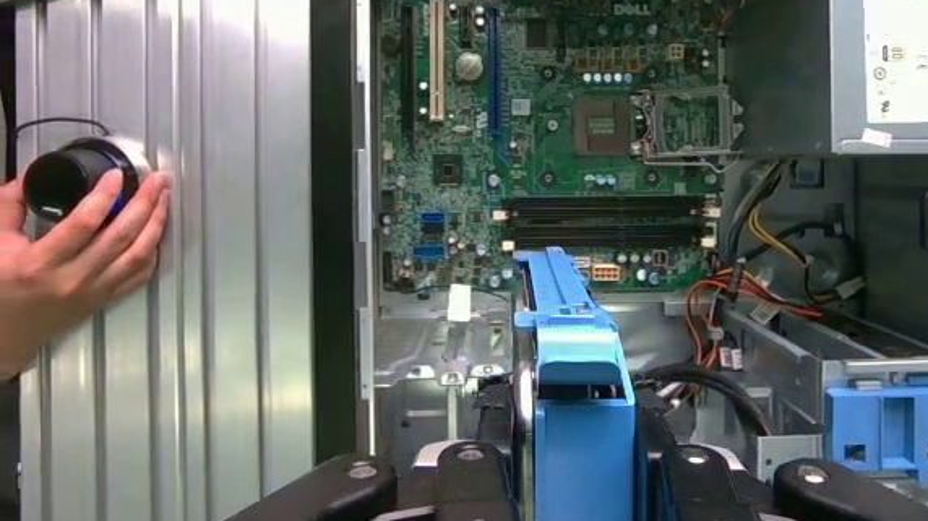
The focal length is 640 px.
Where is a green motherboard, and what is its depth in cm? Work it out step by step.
Pixel: (557, 114)
Opposite edges: (382, 120), (732, 120)
Apparent span = 732 - 382 = 350 px
True span ≈ 24.6 cm
Depth = focal length * true span / apparent span = 640 * 24.6 / 350 = 45.0 cm
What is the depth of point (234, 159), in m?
0.470
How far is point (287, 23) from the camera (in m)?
0.471
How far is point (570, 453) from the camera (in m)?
0.134
